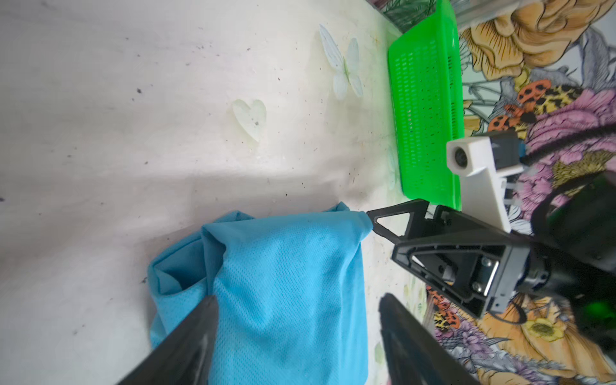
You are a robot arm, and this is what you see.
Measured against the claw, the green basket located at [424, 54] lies right.
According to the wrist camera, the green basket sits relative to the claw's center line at 0.110 meters up.
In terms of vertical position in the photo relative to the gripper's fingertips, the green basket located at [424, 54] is further up.
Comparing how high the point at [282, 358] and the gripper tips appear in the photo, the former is lower.
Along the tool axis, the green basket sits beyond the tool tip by 0.357 meters.
